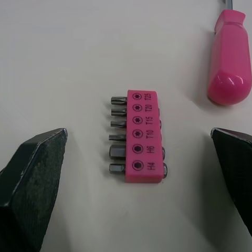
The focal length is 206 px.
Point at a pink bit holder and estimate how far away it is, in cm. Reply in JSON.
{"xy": [144, 138], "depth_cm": 9.2}
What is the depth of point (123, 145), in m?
0.097
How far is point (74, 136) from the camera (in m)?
0.101
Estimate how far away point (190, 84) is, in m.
0.120
